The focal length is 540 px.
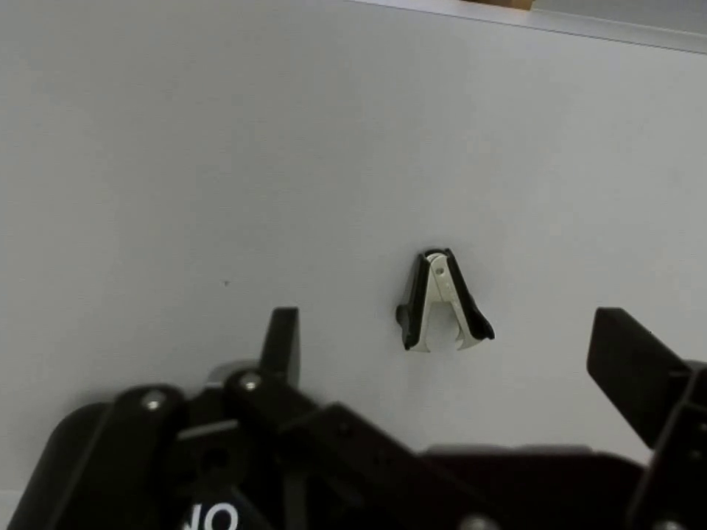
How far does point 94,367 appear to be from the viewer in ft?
1.00

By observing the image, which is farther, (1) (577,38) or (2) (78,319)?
(2) (78,319)

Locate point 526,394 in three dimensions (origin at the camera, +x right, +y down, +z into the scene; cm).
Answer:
(11.0, 8.3, 34.8)

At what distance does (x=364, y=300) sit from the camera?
29.2 cm

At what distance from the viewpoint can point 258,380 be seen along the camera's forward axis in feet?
0.38

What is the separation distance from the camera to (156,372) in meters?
0.31

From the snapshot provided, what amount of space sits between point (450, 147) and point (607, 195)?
0.09 meters

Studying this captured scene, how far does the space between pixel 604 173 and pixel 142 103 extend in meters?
0.21

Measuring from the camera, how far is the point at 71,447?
0.28 m

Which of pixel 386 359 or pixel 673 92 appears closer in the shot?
pixel 673 92

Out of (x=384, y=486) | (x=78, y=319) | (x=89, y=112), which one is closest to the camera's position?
(x=384, y=486)

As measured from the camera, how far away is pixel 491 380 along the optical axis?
0.34m

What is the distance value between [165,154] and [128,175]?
2.0cm

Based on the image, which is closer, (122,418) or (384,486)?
(384,486)

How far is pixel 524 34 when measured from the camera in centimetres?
21.5

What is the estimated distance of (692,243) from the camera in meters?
0.28

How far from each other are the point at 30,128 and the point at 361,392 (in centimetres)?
22.6

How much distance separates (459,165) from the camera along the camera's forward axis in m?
0.25

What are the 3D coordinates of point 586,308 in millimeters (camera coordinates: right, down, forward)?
(130, 25, 307)

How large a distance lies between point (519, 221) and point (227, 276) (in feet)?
0.49

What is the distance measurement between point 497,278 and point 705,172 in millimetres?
107

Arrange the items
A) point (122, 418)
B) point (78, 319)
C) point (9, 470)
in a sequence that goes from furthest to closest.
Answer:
point (9, 470) → point (78, 319) → point (122, 418)

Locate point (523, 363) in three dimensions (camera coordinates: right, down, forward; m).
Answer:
(0.103, 0.060, 0.330)
